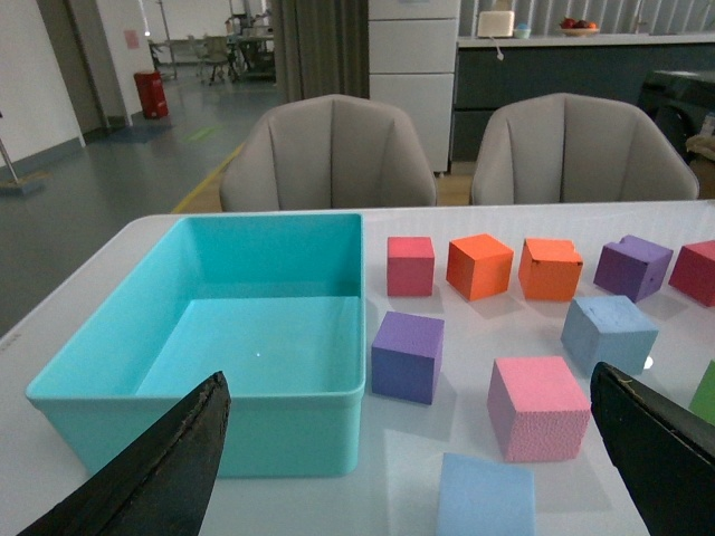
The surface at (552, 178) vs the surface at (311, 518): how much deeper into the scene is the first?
0.706 m
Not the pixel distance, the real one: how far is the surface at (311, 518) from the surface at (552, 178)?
0.950 m
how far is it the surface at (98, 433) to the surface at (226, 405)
0.277 m
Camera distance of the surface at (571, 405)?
0.332 m
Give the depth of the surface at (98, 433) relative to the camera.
0.315 m
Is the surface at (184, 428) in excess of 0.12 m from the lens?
no
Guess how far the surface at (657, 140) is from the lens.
0.956 m
